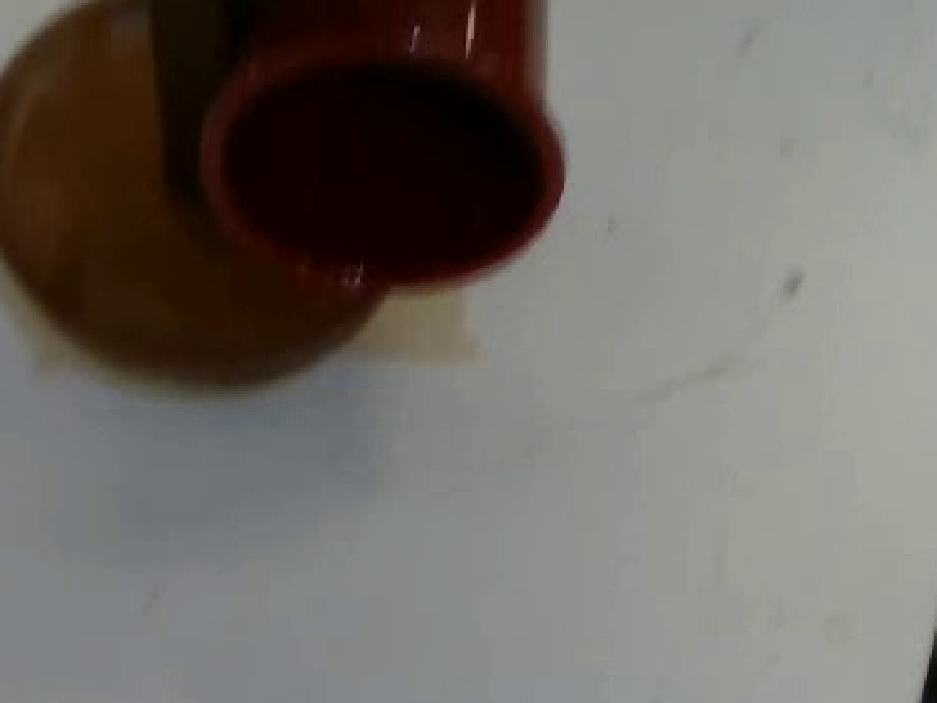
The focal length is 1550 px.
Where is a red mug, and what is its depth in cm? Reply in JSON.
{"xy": [382, 150], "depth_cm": 46.3}
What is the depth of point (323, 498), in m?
0.483
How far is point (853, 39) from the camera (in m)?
0.557
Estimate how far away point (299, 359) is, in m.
0.499
